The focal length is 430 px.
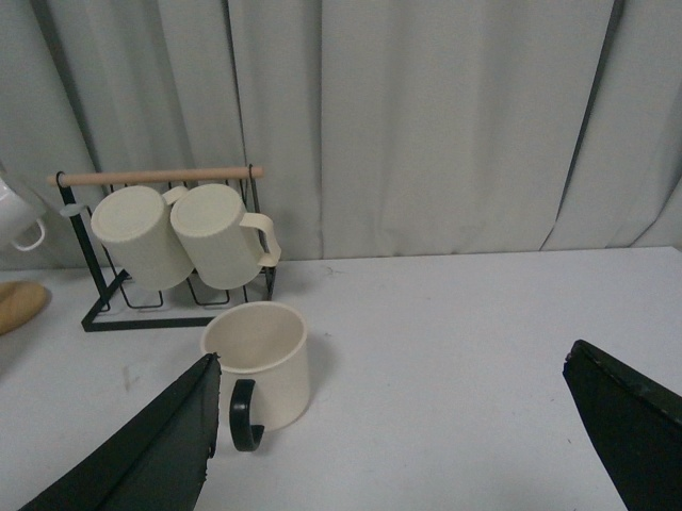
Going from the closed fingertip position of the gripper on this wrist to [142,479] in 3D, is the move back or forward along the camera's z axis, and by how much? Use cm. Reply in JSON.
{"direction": "back", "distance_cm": 3.3}

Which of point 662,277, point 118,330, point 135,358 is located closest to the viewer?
point 135,358

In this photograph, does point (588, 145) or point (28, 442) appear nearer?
point (28, 442)

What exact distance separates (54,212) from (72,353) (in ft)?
0.71

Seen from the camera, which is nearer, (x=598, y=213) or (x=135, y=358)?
(x=135, y=358)

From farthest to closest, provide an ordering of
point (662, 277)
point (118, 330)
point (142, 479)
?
point (662, 277)
point (118, 330)
point (142, 479)

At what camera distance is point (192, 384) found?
8.5cm

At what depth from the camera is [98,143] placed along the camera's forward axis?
541 millimetres

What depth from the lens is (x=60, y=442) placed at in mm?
385

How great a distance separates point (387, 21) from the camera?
45.1 cm

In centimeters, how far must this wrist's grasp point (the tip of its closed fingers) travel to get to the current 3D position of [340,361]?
37.4

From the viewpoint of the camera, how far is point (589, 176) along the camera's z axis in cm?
56.5

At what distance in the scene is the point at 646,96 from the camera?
1.635ft

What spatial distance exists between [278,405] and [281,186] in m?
0.30

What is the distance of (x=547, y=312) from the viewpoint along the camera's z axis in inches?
20.85

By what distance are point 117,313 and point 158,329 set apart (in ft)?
0.21

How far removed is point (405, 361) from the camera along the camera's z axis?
0.46 metres

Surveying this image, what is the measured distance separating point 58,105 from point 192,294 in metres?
0.27

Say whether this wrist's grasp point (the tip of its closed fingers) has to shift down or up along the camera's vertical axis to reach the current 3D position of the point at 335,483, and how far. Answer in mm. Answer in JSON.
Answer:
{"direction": "down", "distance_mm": 160}

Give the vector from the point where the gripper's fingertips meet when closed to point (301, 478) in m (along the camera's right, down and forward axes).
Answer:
(-0.041, 0.158, 0.249)

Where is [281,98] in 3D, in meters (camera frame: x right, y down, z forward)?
(-0.070, -0.189, 0.493)

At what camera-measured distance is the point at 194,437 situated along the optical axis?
0.275 ft

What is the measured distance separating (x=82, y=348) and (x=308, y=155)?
1.169ft

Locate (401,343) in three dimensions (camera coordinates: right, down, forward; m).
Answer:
(0.068, 0.095, 0.487)

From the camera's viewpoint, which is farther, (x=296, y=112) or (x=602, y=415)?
(x=296, y=112)

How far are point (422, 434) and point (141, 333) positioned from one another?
13.85 inches

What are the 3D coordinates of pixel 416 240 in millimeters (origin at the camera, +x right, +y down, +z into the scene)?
(111, -31, 634)
